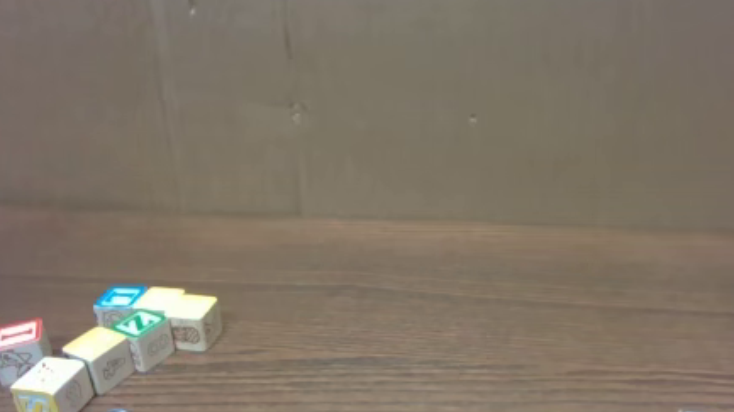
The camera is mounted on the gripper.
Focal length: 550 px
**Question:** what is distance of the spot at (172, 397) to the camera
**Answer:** 14.5in.

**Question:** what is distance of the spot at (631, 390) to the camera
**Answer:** 14.1in.

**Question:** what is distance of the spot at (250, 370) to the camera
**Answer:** 15.4in.

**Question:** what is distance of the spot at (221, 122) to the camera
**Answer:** 24.7in.

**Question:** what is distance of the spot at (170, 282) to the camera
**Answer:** 20.3in.

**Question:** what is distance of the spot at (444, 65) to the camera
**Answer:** 22.2in.

